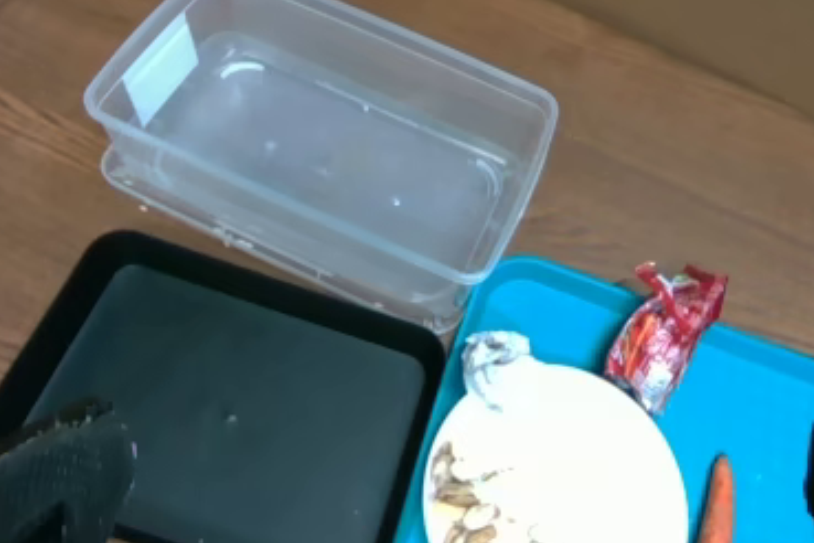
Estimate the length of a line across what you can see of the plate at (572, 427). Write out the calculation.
Physical size ≈ 11.5 cm
Edges: (557, 365), (557, 535)
Apparent size = 535 - 365 = 170 px
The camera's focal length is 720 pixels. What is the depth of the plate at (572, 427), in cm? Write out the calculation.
Depth = focal length × physical size / apparent size = 720 × 11.5 / 170 = 48.7 cm
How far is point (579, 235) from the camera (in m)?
0.635
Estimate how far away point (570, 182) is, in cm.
66.4
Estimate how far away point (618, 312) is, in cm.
59.5
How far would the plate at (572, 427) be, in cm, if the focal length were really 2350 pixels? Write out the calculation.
Depth = focal length × physical size / apparent size = 2350 × 11.5 / 170 = 159.0 cm
